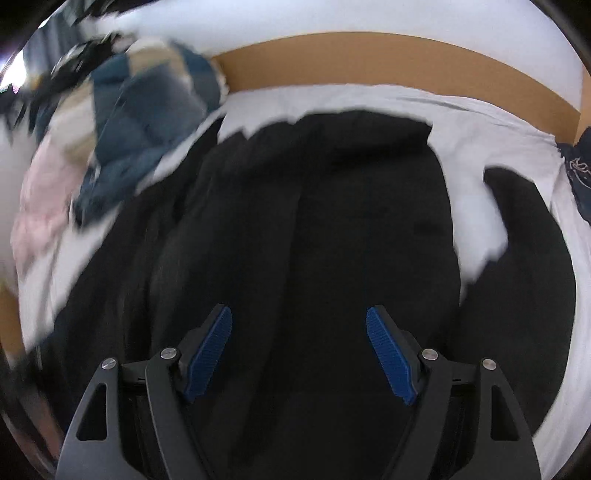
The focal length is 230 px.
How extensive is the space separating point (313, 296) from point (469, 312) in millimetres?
128

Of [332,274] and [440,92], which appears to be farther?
[440,92]

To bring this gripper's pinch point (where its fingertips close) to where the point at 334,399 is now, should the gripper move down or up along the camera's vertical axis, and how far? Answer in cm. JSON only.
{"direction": "down", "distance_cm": 5.9}

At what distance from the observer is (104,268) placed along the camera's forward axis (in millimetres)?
195

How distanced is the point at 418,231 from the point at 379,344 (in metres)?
0.14

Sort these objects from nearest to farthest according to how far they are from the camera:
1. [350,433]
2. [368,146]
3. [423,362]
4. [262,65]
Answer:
[423,362] → [350,433] → [368,146] → [262,65]

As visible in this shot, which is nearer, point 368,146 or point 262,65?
point 368,146

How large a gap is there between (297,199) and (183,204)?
0.483ft

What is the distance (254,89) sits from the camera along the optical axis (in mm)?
742

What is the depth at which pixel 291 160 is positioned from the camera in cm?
24.3

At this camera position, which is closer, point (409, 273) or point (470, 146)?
point (409, 273)

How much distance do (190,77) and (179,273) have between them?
0.71m

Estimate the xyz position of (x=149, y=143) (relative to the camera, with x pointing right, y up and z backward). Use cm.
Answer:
(-39.7, 27.5, -46.7)

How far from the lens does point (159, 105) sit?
0.42m

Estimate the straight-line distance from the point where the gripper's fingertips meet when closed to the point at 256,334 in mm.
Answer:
38

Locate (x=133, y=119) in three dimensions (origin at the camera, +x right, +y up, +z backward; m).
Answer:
(-0.436, 0.336, -0.412)

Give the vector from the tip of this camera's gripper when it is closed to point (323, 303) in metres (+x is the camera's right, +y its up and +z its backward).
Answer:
(0.018, -0.005, -0.026)

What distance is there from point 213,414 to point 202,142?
1.321 feet

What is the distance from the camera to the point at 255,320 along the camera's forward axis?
14.7 centimetres

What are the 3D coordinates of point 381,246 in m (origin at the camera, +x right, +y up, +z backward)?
(0.070, -0.001, -0.180)

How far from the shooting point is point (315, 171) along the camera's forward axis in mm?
250

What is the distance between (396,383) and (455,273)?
5.30 inches

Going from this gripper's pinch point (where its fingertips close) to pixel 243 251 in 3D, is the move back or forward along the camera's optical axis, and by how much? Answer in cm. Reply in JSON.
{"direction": "forward", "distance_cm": 4.2}

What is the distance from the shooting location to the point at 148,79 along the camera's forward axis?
0.35 meters

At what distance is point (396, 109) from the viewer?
0.42 meters

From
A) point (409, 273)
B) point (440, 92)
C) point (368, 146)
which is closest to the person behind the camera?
point (409, 273)

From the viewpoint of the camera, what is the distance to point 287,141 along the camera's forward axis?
0.834 ft
